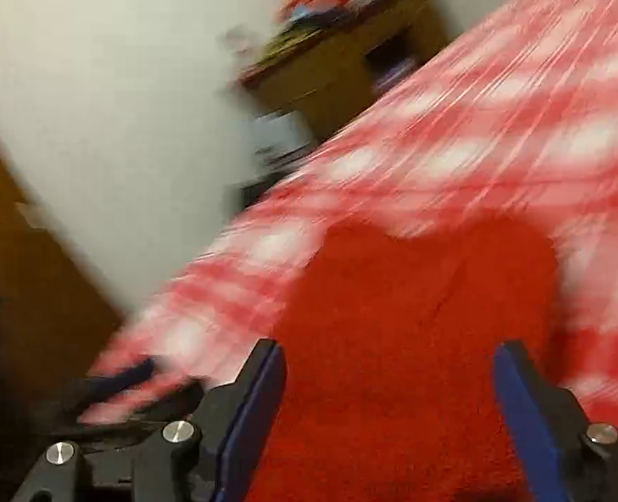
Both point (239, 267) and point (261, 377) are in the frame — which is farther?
point (239, 267)

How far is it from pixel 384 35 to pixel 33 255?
1954 mm

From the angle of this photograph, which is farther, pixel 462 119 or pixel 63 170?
pixel 63 170

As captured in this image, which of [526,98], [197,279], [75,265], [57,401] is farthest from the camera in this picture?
[75,265]

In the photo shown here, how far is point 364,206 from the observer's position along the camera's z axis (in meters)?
0.455

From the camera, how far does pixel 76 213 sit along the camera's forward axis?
5.924 ft

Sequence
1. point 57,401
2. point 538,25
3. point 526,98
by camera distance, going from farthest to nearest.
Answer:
point 538,25 → point 526,98 → point 57,401

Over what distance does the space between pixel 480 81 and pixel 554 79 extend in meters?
0.153

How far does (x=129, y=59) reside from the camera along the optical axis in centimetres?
185.1

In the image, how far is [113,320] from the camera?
179.0 cm

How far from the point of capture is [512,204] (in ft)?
1.005

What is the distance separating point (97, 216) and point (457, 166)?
186.9cm

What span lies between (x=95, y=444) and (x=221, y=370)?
0.217 meters

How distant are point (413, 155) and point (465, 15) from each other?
7.246 feet

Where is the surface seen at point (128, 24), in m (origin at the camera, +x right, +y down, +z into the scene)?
(-0.968, -1.110, 1.814)

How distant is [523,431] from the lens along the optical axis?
8.1 centimetres

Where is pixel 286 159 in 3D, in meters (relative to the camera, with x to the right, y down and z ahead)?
(-0.120, -0.461, 2.147)

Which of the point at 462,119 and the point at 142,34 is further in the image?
the point at 142,34

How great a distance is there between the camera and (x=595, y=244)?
0.715 ft

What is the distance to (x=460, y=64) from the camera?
0.701m

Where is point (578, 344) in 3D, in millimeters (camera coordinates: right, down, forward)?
(131, 48, 178)

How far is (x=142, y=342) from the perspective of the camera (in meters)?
0.526

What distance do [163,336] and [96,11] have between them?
6.536 ft
